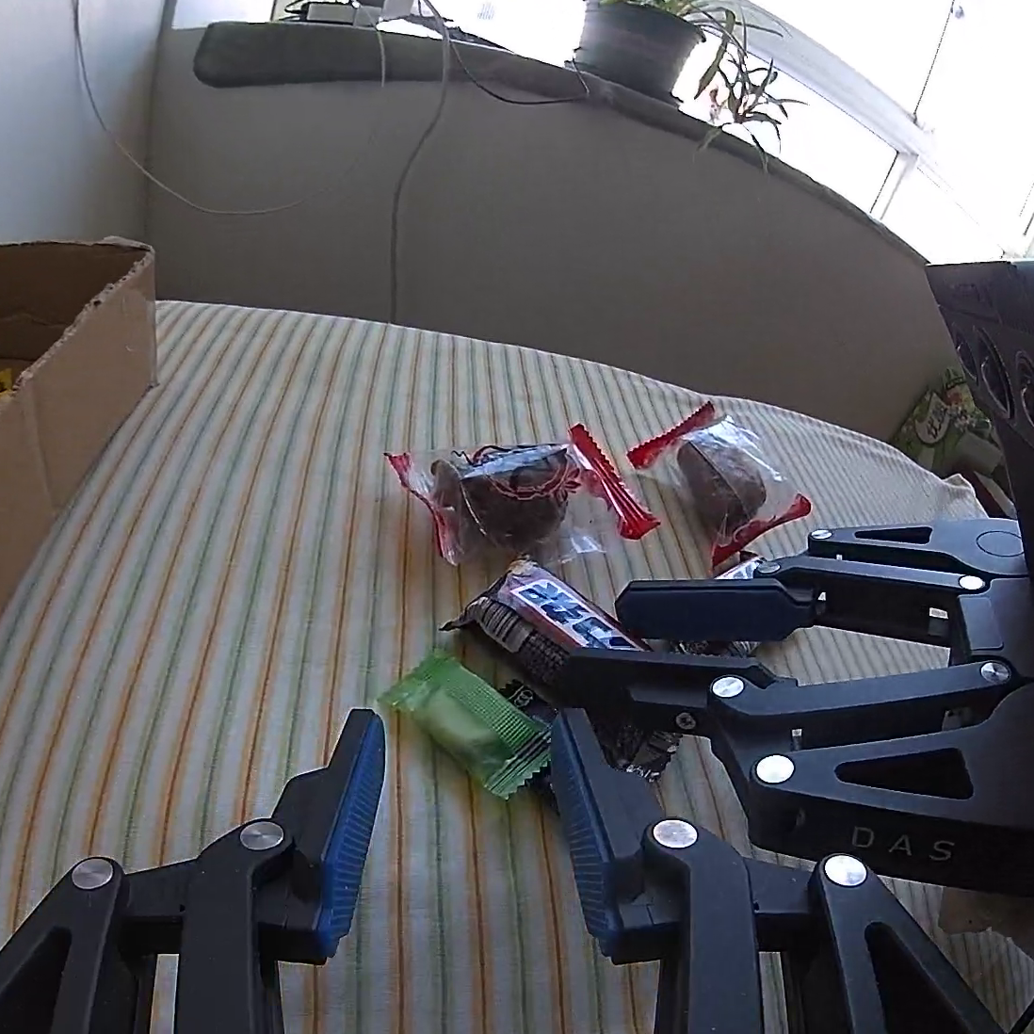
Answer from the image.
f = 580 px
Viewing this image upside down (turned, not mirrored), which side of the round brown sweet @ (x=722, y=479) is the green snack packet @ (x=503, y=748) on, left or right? right
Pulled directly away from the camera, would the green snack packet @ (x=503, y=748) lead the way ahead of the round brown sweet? no
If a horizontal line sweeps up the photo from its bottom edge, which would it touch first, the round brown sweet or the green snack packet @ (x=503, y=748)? the green snack packet
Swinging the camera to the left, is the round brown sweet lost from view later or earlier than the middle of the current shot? earlier
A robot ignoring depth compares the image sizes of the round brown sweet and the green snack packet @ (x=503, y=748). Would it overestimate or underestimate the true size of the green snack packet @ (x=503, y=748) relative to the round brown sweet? overestimate
